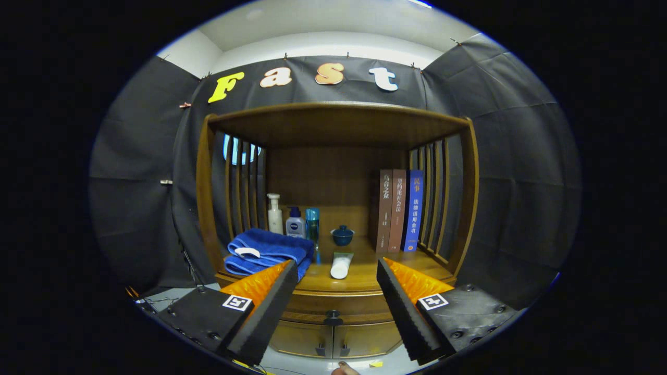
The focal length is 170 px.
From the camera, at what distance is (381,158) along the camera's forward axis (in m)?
0.601

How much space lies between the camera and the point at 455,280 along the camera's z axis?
0.261m

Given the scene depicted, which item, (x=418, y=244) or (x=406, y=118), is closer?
(x=406, y=118)

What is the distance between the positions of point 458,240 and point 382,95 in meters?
1.129

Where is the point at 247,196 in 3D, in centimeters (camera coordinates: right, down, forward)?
(-26.1, 0.7, 44.9)

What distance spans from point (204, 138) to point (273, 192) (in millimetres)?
381

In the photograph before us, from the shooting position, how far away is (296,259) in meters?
0.311

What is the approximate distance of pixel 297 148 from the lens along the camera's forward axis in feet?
1.948

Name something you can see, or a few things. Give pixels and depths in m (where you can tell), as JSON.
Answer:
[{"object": "countertop", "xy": [359, 278], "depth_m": 0.320}, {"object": "small dark knob", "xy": [332, 316]}, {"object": "cabinet", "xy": [333, 338]}]

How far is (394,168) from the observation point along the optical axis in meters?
0.603

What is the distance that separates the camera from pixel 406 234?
444mm

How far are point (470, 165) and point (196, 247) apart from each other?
1509 millimetres

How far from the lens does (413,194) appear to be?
43.3 cm

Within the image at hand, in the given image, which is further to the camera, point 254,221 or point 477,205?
point 254,221

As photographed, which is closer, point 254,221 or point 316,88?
point 254,221

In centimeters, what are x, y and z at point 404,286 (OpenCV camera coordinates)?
(4.3, 6.8, 9.0)

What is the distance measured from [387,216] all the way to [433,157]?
233 millimetres

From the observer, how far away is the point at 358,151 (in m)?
0.599
